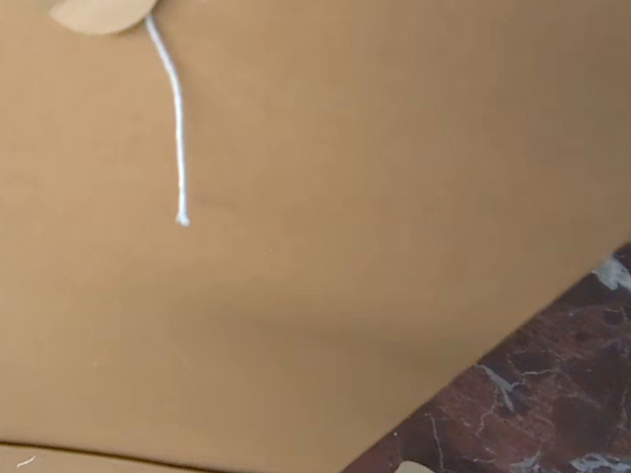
depth to pixel (409,361): 8 inches
depth reading for pixel (599,152): 5 inches
pixel (64,273) vs pixel (212,391) farther: pixel (212,391)
nearer the camera, pixel (475,131) or pixel (167,290): pixel (475,131)
range to pixel (32,308): 6 inches
Euclidean pixel (212,391)–pixel (32,308): 3 inches
